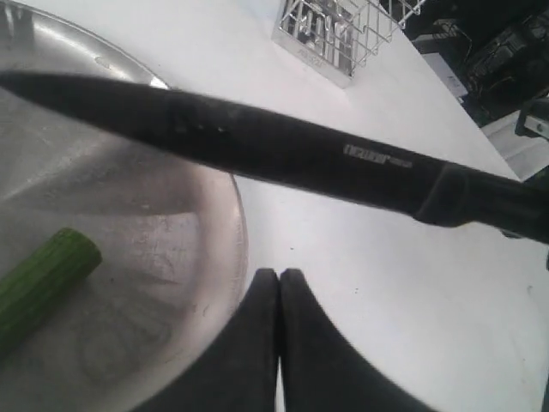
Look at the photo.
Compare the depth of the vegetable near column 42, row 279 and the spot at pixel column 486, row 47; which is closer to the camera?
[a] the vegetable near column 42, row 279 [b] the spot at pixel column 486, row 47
[a] the vegetable near column 42, row 279
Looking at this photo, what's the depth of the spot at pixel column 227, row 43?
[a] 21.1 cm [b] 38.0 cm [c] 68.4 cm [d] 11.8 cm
[b] 38.0 cm
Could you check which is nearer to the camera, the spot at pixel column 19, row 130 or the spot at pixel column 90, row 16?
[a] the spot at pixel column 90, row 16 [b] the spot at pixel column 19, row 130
[b] the spot at pixel column 19, row 130
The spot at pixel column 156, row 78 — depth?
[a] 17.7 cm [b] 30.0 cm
[b] 30.0 cm
